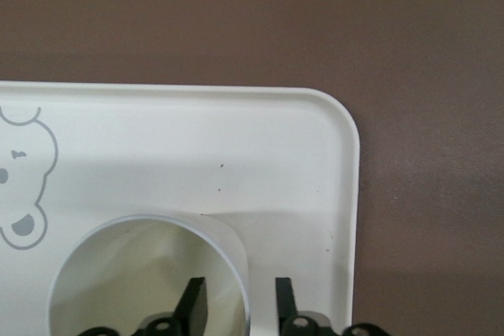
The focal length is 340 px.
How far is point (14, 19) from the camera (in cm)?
21.8
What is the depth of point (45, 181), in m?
0.214
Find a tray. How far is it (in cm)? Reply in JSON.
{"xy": [263, 160], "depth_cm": 20.3}
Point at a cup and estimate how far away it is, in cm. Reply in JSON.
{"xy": [128, 273], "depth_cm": 17.3}
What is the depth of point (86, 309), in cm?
14.2
